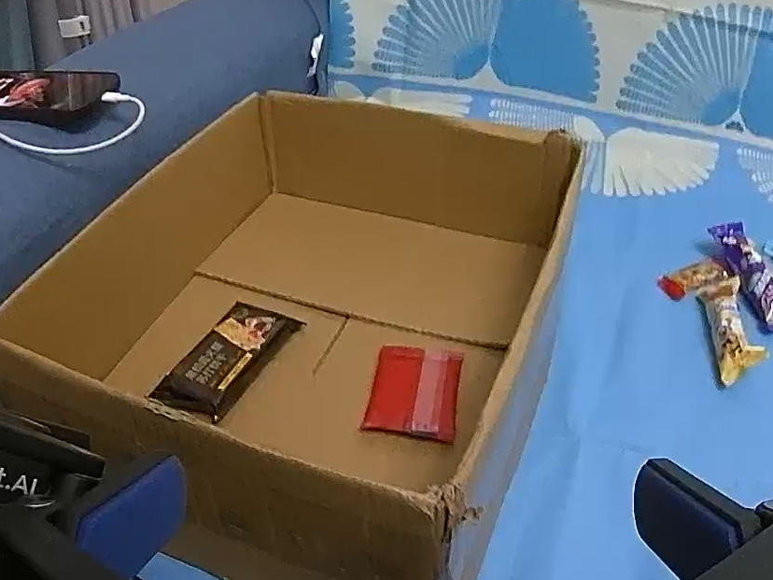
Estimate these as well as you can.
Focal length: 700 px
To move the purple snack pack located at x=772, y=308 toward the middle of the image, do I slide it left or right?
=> left
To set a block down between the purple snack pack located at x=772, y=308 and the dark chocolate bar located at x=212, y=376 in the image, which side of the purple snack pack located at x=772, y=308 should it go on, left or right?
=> left
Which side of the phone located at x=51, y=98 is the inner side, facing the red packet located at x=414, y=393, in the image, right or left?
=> right
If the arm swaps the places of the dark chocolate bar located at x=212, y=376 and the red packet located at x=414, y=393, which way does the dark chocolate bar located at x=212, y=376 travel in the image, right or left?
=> right
